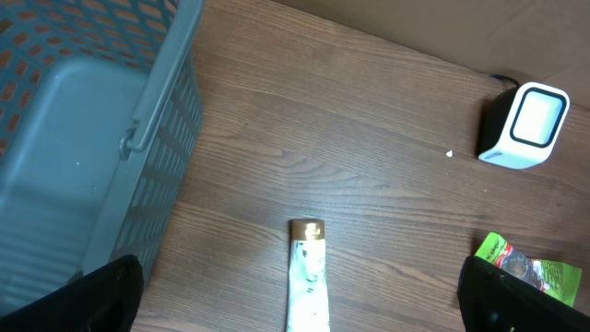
In the direction the gripper is pointing, how far off is the gold cap? No need to be exact.
The gold cap: 276 millimeters.
can u tell if the gold cap is left or right of gripper
Easy: right.
